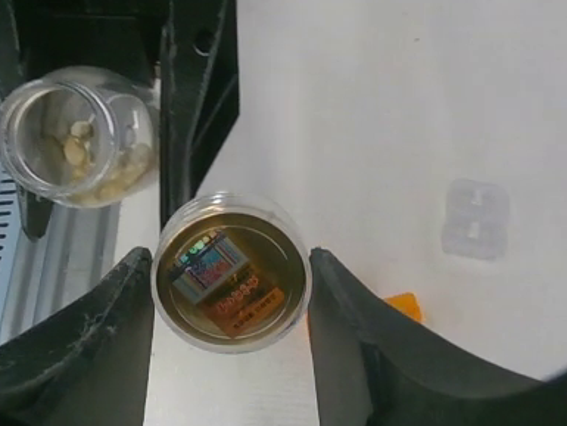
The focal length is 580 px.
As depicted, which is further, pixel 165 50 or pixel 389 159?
pixel 389 159

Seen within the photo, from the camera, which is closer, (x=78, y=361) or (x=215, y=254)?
(x=78, y=361)

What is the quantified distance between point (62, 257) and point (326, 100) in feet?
0.892

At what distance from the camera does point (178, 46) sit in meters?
0.202

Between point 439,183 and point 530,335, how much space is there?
0.135 m

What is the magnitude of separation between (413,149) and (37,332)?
443mm

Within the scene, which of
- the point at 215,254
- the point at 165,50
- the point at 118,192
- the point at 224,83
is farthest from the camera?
the point at 224,83

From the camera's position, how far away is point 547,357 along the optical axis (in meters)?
0.419

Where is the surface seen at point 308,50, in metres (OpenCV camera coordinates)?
(0.024, -0.158, 0.556)

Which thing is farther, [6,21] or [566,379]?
[6,21]

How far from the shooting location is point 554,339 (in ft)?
1.392

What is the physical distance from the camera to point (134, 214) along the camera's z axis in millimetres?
487

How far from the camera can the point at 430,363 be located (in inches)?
3.15

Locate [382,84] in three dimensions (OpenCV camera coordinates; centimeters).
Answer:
(9.0, -11.8, 53.2)

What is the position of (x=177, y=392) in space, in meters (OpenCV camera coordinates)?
(-0.078, 0.132, 0.420)

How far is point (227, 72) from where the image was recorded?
237mm

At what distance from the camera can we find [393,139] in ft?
1.660

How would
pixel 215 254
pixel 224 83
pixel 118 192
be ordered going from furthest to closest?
pixel 224 83, pixel 118 192, pixel 215 254

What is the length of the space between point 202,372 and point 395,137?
255 mm

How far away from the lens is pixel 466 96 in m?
0.521

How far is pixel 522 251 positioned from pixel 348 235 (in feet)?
0.434

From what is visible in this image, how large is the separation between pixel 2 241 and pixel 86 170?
14.48 inches

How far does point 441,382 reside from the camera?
70 mm
